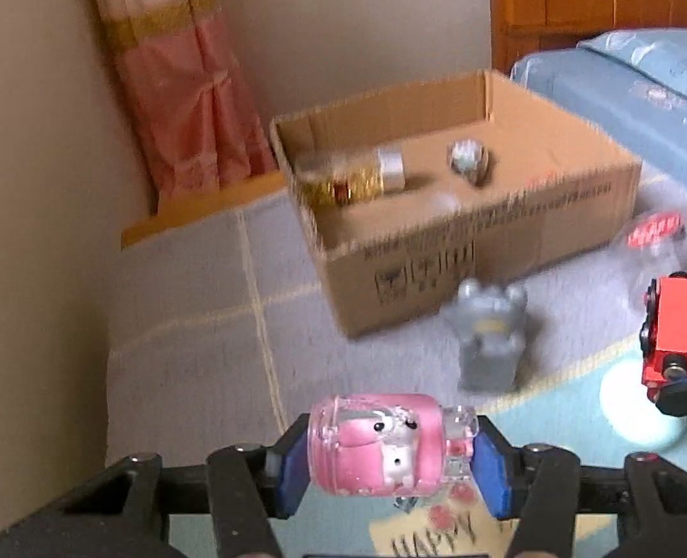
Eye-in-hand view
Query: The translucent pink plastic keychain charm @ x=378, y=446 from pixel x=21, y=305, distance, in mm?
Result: approximately 351 millimeters
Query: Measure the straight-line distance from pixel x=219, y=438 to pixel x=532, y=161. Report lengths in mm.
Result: approximately 370 millimeters
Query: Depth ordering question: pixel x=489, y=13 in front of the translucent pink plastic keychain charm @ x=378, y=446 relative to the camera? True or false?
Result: false
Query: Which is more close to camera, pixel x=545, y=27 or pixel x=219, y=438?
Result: pixel x=219, y=438
